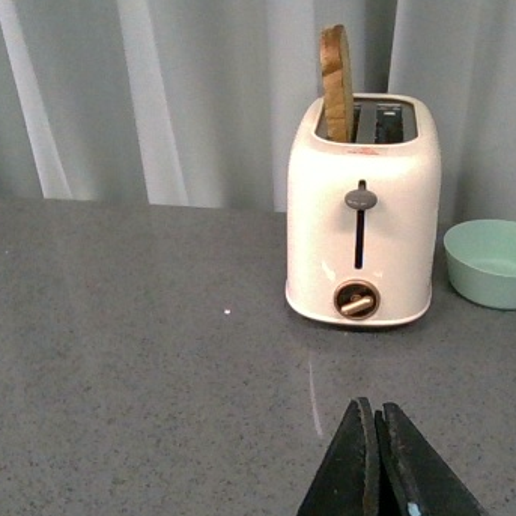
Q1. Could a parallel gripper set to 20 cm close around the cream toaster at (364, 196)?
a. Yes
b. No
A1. a. Yes

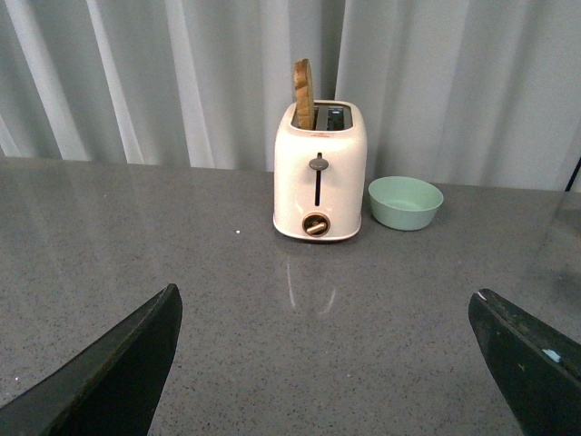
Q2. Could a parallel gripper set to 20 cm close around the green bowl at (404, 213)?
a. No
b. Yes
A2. b. Yes

